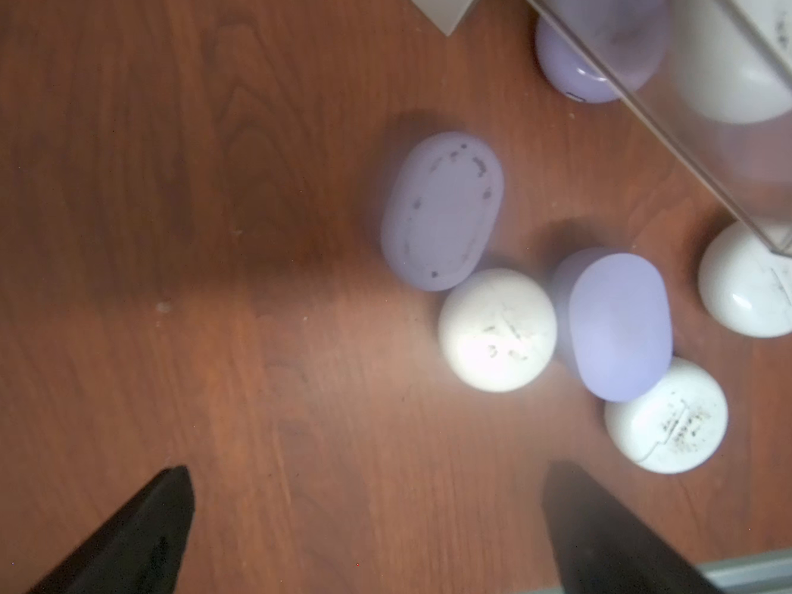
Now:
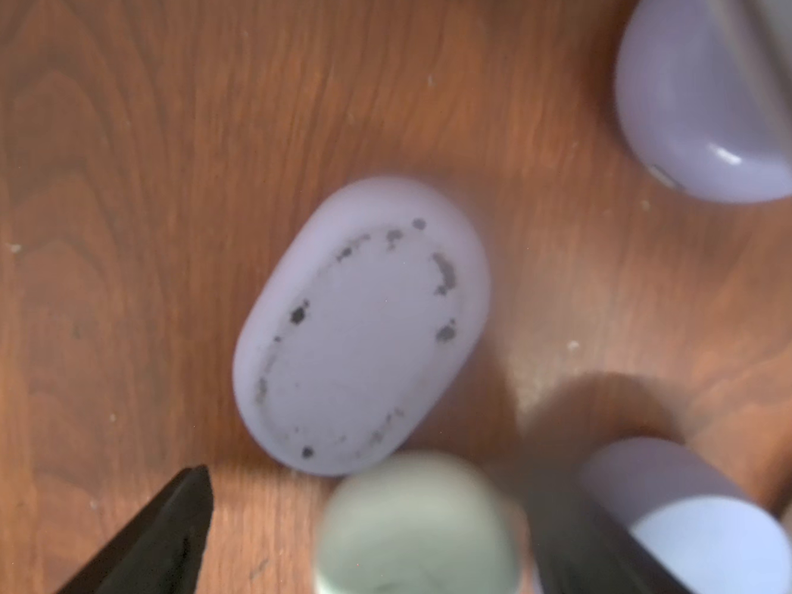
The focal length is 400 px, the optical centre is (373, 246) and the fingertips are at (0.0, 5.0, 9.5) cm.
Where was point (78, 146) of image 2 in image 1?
[265, 166]
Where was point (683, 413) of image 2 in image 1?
[626, 226]
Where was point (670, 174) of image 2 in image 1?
[579, 96]
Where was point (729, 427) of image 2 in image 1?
[654, 227]
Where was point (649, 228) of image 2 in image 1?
[578, 128]
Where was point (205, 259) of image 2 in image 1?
[343, 210]
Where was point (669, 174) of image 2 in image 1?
[578, 96]
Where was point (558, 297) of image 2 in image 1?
[538, 178]
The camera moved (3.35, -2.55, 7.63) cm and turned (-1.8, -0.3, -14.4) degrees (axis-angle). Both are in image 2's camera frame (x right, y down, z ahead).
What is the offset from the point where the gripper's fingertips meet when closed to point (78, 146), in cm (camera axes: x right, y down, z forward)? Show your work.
In image 1: (265, 166)
Lens distortion: small
Without the rotation = (265, 166) rotated by (1.8, 0.3, 14.4) degrees = (291, 129)
Shift in x = 291 - 78 = 213 px
Pixels from centre = 291 - 373 = -82 px
Depth = (focal length * move right - pixels from centre * move ahead) / shift = (400 * 3.35 - (-82) * 7.63) / 213 = (1340 - (-625.66)) / 213 = 1965.66 / 213 = 9.2 cm
Right of the camera = (x - centre x) * depth / focal length = (78 - 373) * 9.2 / 400 = -6.8 cm
Down from the camera = (y - centre y) * depth / focal length = (146 - 246) * 9.2 / 400 = -2.3 cm
Offset = (right, down, depth) - fingertips = (-6.8, -2.3, 9.2) - (0.0, 5.0, 9.5) = (-6.8, -7.3, -0.3) cm
Would closing now pinch that exact spot? no
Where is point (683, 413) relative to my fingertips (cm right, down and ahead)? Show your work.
In image 1: (626, 226)
Lens distortion: small, but non-square pixels can throw off triangulation
Depth by eye: about 10.4 cm
Right of the camera: about 8.1 cm
Down from the camera: about 4.1 cm
Offset = (right, down, depth) - fingertips = (8.1, 4.1, 10.4) - (0.0, 5.0, 9.5) = (8.1, -0.9, 0.9) cm
Would closing now pinch that exact spot? no
